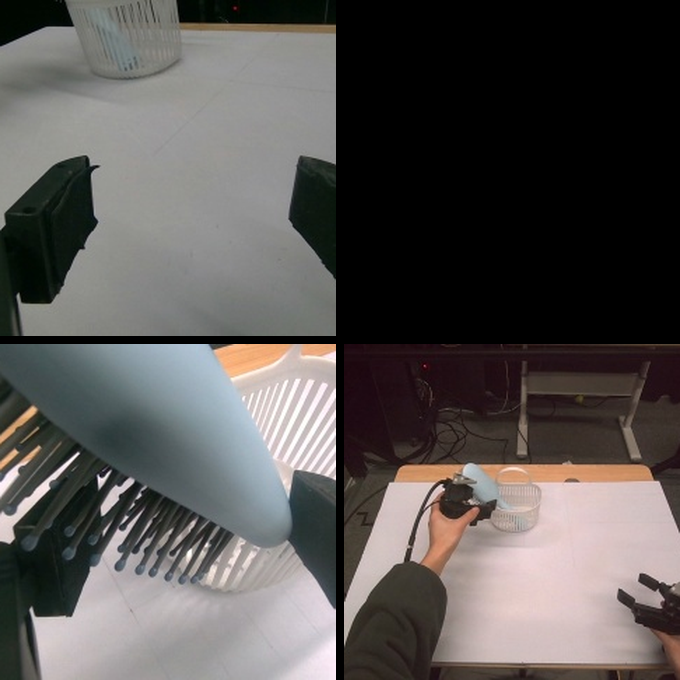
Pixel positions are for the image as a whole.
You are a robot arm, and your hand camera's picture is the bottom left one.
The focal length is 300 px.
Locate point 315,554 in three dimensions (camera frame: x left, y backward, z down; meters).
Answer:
(-0.045, -0.091, 0.013)

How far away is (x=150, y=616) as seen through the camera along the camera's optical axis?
0.185 meters

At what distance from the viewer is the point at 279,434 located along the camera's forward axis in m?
0.218

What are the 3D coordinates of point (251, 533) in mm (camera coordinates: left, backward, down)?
(-22, -78, 6)

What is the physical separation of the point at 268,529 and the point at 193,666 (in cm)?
12.5

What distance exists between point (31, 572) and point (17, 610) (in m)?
0.020

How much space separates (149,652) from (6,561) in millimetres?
127

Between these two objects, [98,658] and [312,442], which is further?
[312,442]

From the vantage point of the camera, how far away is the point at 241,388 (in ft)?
0.565

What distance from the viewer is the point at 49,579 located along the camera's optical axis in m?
0.079

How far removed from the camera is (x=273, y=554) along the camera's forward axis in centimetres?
14.1

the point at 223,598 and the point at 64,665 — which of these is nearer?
the point at 64,665

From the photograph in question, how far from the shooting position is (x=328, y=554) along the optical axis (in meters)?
0.085

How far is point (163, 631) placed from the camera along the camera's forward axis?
0.181 meters

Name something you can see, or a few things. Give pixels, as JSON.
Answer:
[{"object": "pale blue hairbrush", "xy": [149, 428]}]

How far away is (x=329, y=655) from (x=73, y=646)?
0.492 ft

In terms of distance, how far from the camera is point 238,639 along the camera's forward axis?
17.9cm
